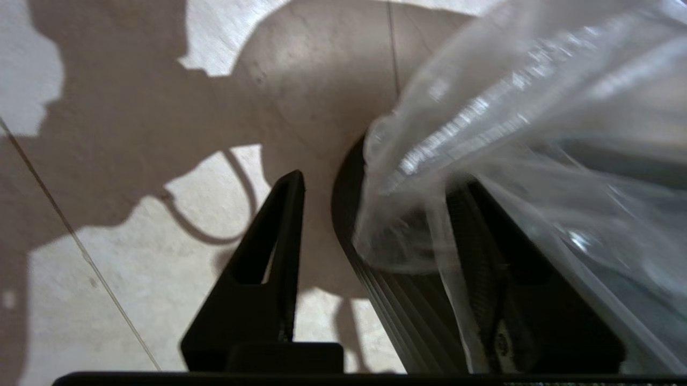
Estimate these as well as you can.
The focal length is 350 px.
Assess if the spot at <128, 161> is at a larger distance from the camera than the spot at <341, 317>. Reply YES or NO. NO.
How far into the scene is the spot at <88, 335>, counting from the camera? 0.334 m.
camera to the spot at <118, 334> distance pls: 0.344 m.
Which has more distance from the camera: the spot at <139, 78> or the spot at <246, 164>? The spot at <246, 164>.
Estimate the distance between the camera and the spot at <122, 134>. 0.288 m.
